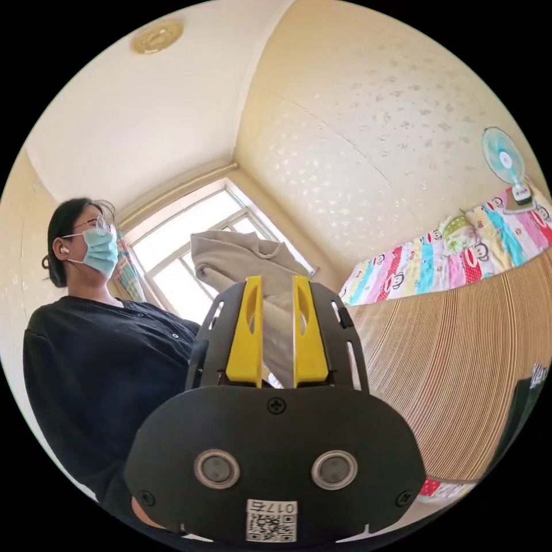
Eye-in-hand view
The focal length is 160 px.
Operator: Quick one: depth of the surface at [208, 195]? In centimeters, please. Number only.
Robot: 195
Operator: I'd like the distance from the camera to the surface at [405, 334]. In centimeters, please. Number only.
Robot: 56
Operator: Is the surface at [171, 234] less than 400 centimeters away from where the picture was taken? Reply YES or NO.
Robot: YES
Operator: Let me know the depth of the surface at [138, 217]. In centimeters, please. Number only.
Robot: 133
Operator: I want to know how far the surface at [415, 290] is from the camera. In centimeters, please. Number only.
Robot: 69
